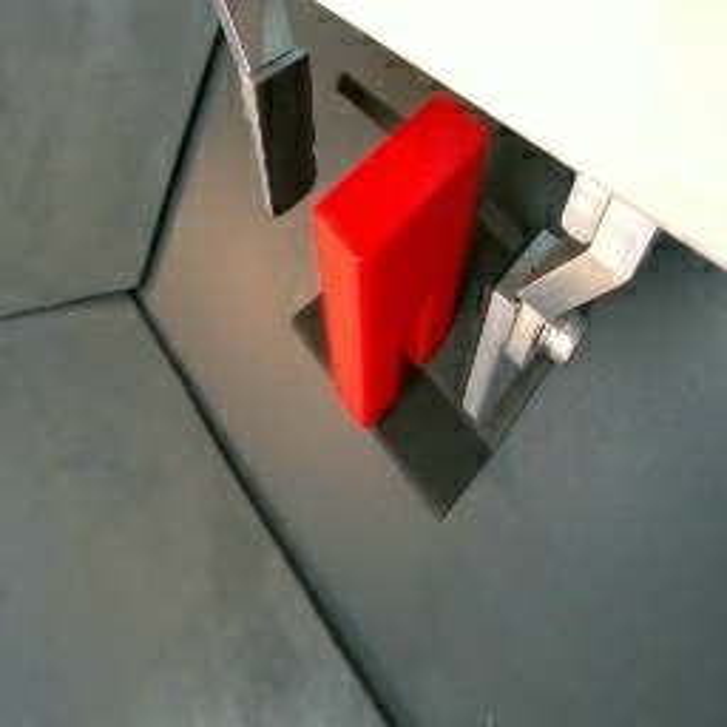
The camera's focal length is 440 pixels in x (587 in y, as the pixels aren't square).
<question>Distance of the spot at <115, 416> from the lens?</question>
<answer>359 mm.</answer>
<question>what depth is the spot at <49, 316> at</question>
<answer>398 mm.</answer>
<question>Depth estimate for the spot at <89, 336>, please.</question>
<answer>388 mm.</answer>
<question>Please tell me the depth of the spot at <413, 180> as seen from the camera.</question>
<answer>146 mm.</answer>
